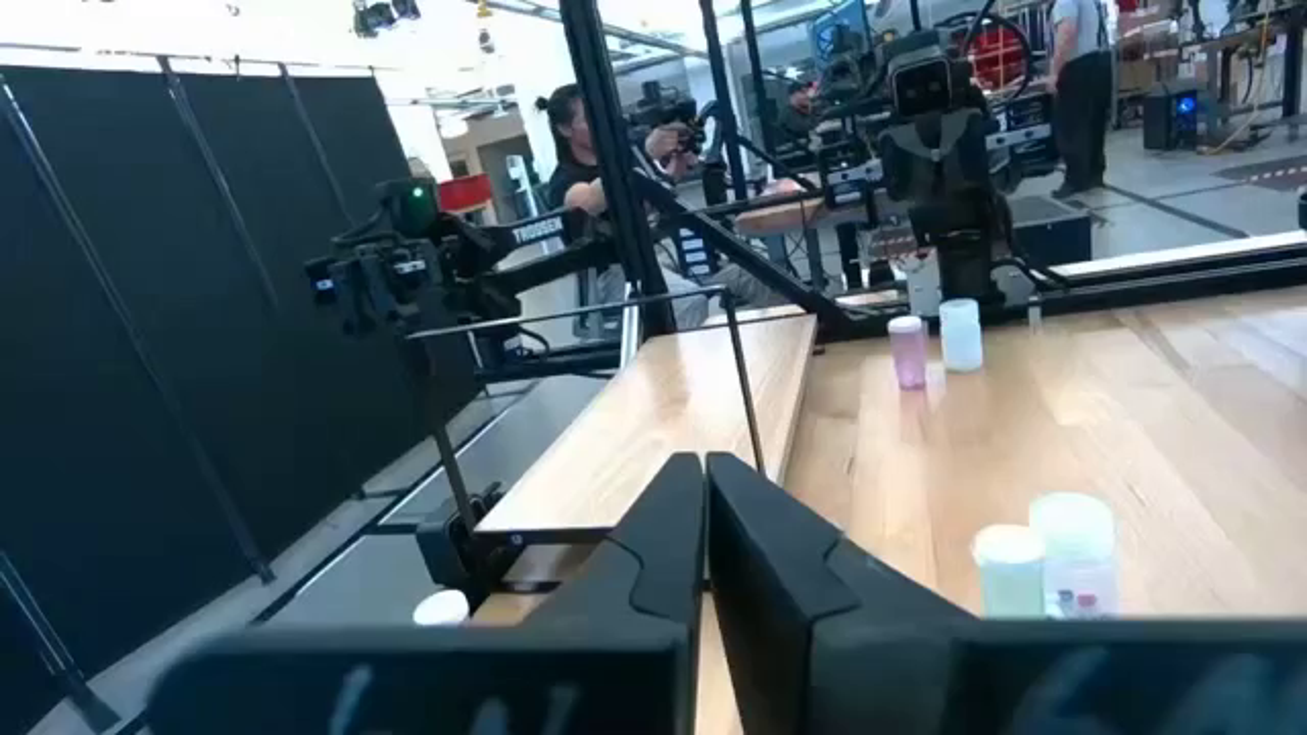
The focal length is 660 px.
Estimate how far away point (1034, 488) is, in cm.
41.5
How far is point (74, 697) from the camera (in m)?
1.882
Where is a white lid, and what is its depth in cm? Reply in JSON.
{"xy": [1009, 544], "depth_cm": 27.8}
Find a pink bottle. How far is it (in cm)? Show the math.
Pixel: (905, 327)
Edges: (907, 317), (907, 388)
Apparent size = 388 − 317 = 71 px
True size ≈ 6.6 cm
Distance from the camera = focal length × true size / apparent size = 660 × 6.6 / 71 = 61.4 cm
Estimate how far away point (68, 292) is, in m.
2.035
